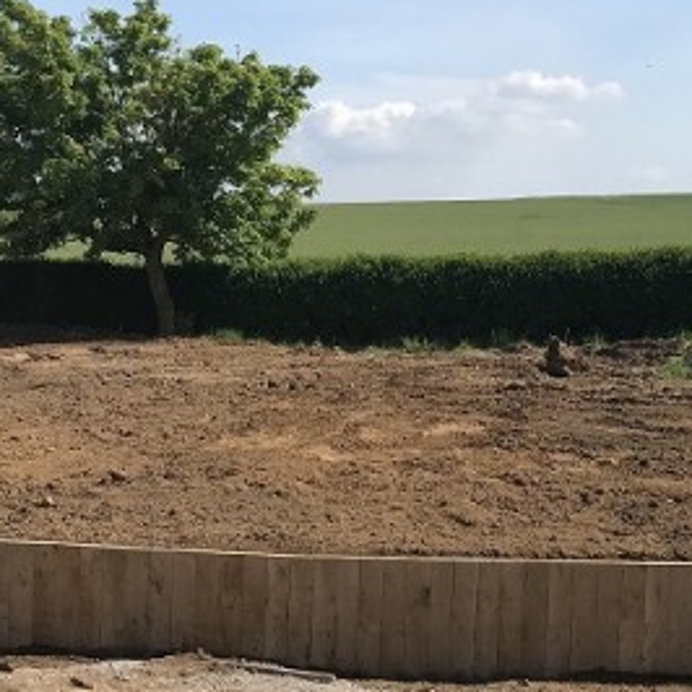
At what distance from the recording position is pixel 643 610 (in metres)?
9.42

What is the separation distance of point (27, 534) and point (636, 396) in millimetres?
8571

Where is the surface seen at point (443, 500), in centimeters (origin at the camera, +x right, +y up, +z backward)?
(81, -129, -1192)

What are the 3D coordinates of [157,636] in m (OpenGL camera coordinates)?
(-1.34, -2.06, -10.17)

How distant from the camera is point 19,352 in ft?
83.0

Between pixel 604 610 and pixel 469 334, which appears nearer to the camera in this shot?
pixel 604 610

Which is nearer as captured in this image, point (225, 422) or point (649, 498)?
point (649, 498)

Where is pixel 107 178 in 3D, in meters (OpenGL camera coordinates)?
(-4.37, 3.06, -27.11)

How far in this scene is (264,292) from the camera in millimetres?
28425

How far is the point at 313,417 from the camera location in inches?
639

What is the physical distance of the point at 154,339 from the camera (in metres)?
27.5

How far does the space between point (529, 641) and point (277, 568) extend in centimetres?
182

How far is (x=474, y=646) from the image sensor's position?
9.62 meters

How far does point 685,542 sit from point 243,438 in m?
6.11

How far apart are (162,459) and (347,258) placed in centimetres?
1443

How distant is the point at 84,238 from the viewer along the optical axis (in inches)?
1092

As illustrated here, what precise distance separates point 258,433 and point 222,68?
532 inches

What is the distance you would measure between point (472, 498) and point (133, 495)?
2930 millimetres

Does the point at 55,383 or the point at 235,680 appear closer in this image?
the point at 235,680

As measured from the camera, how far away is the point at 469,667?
9630 mm

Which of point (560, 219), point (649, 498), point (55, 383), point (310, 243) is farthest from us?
point (560, 219)

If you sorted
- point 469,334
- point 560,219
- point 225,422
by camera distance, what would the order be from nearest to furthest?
point 225,422 < point 469,334 < point 560,219

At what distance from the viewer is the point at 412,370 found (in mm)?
21391
